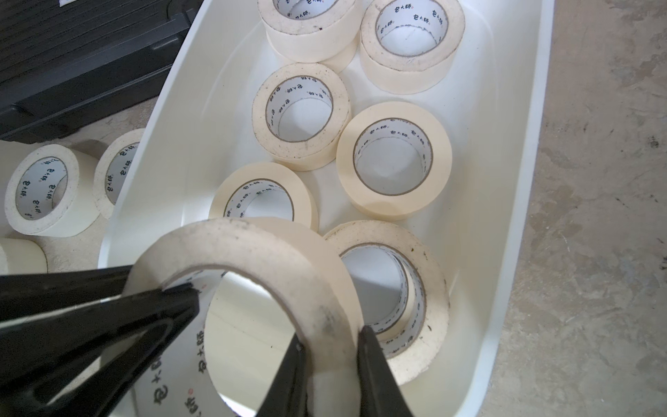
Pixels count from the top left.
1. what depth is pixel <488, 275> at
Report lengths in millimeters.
171 millimeters.
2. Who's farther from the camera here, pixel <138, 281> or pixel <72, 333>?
Pixel <138, 281>.
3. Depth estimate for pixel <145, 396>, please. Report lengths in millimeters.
102 millimeters.
